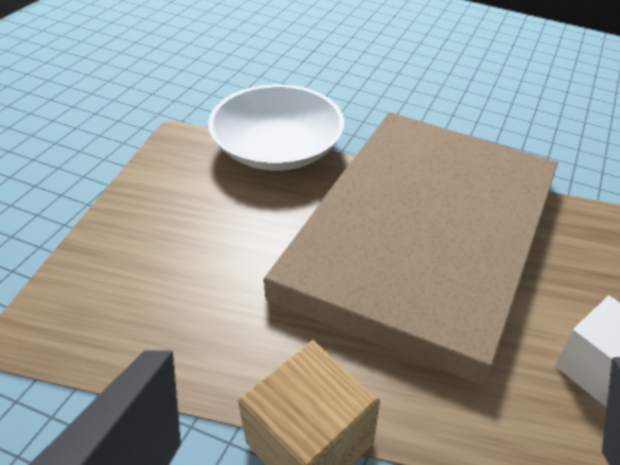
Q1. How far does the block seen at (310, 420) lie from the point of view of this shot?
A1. 9.9 in

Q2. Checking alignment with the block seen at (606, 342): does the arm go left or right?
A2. Right

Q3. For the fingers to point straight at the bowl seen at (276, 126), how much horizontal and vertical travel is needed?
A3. 3.6 in to the left and 1.0 in up

